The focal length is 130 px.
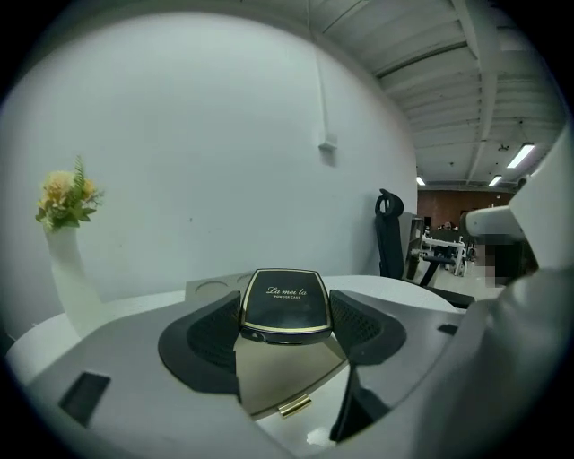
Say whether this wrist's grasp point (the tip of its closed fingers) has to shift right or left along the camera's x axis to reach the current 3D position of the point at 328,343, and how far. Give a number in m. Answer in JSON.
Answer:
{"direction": "right", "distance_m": 0.071}

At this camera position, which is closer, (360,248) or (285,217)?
(285,217)

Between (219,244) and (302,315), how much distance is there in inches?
15.61

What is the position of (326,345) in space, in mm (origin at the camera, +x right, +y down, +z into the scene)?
(77, 222, 201)

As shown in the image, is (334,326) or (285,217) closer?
(334,326)

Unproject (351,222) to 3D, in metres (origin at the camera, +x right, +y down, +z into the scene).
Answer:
(0.354, -0.029, 0.693)

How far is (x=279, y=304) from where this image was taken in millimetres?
78

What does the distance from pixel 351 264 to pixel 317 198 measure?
0.46 m

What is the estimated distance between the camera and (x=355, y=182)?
68.2 cm

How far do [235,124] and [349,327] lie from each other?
1.816 ft

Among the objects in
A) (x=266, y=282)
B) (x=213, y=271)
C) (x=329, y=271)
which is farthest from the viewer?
(x=329, y=271)

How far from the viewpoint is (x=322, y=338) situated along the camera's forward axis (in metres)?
0.07

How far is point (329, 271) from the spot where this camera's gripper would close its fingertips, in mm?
609

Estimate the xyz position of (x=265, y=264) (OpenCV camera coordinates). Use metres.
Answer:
(-0.078, 0.136, 0.483)

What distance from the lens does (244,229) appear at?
1.426 feet

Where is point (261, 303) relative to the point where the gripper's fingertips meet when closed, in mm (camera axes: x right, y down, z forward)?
(-24, -6, -32)

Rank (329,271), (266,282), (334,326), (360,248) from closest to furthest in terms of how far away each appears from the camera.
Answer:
(334,326) < (266,282) < (329,271) < (360,248)

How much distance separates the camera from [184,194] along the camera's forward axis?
0.34 meters

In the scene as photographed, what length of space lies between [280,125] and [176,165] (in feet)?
1.28

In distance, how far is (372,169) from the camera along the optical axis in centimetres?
76.6

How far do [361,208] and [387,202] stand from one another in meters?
0.18

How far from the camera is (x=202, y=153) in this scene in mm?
344

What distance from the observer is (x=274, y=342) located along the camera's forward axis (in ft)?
0.21

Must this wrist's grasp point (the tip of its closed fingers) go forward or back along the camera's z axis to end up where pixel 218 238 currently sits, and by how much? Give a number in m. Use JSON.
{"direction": "forward", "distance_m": 0.288}

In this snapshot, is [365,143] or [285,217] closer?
[285,217]

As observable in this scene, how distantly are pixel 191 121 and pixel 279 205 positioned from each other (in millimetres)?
416

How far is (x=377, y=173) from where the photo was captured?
0.80m
